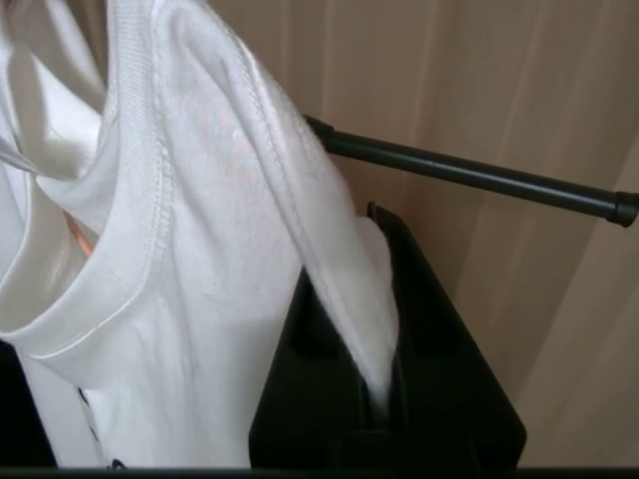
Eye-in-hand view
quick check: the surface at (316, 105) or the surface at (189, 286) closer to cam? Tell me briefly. That would be the surface at (189, 286).
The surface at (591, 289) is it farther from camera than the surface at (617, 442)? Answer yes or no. no
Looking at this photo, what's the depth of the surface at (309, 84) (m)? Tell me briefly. Roughly 0.612 metres from the viewpoint.
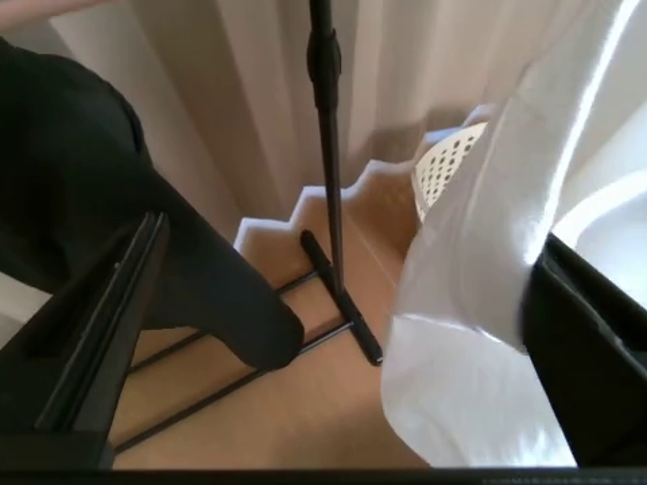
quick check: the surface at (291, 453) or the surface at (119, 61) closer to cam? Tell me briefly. That would be the surface at (119, 61).
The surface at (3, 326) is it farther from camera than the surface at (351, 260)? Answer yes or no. no
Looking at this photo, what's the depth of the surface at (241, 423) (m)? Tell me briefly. Roughly 1.059 metres from the viewpoint.
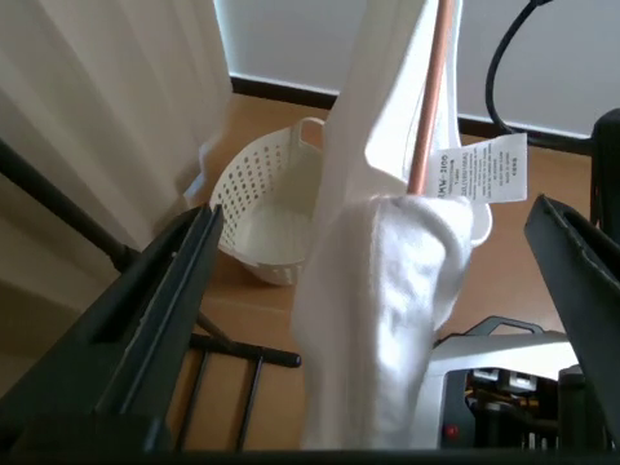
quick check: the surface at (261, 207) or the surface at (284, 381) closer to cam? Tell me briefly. That would be the surface at (284, 381).
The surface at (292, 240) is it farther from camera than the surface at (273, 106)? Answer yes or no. no
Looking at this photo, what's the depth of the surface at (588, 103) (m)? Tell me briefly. Roughly 1.301 metres from the viewpoint.
